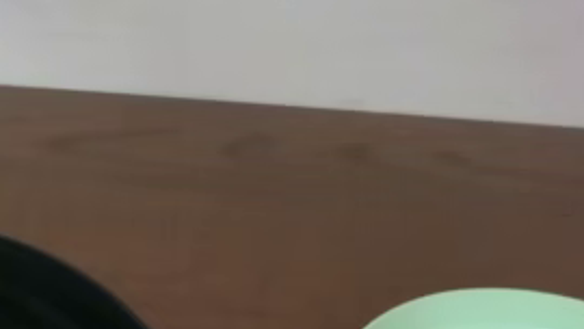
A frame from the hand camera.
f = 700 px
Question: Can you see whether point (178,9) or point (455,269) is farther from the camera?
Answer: Point (178,9).

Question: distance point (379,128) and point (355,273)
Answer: 216 millimeters.

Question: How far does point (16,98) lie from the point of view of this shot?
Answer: 579 millimeters.

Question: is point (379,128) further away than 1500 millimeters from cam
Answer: Nope.

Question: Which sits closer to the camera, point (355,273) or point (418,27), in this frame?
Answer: Point (355,273).

